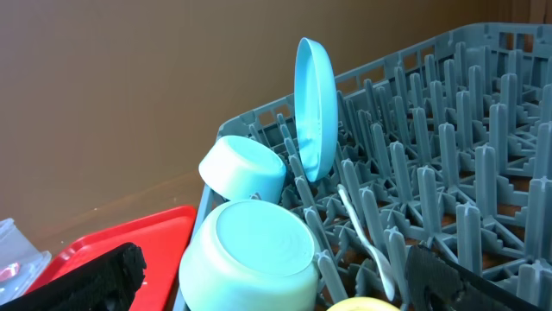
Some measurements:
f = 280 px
> I'm trying to tell which is farther from the camera, pixel (235,32) or the close pale green bowl at pixel (246,254).
pixel (235,32)
> How far is pixel (42,261) from me, looking through this camera? [centimetres]
53.4
> distance from camera to pixel (143,141)? [centimetres]
61.5
> How much distance separates the camera from pixel (295,278)? [centimetres]
19.7
> How far is pixel (395,287) to the close pale green bowl at pixel (246,254)? [centimetres]
13.1
> Figure out whether pixel (395,287) or pixel (366,27) is nearer the camera.
pixel (395,287)
> Pixel (410,134) is how far from the camera? [centimetres]
41.5
